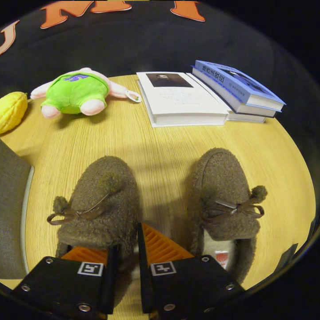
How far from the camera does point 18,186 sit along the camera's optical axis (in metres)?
0.15

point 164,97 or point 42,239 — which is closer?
point 42,239

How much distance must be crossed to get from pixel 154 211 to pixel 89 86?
281mm

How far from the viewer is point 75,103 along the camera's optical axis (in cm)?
22.7

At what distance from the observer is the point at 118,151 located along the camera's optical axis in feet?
0.80

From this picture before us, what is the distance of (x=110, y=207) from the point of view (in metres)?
0.12

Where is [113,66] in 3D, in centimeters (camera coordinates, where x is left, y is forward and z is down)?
(15.3, 44.3, -43.0)

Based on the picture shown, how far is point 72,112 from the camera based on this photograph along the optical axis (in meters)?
0.26

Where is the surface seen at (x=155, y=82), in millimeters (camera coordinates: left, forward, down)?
(1, 338, -236)

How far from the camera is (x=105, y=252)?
82 millimetres

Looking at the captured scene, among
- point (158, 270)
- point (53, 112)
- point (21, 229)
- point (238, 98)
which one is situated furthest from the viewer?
point (238, 98)

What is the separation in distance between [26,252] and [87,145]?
0.855 ft

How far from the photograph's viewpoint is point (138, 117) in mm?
293

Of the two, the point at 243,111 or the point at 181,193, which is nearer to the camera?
the point at 181,193

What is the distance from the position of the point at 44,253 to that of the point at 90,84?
1.176 ft

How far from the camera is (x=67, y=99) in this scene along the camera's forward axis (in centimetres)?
21.4

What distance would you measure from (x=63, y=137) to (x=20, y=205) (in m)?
0.18

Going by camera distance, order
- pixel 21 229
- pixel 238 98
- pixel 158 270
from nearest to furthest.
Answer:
pixel 158 270
pixel 21 229
pixel 238 98

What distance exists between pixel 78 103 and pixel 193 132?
232 millimetres

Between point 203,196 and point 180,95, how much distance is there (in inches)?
10.11

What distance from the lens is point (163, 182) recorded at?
0.21 metres

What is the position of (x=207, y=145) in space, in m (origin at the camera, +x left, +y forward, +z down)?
(-0.089, 0.260, -0.031)

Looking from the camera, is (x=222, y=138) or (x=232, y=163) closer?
(x=232, y=163)
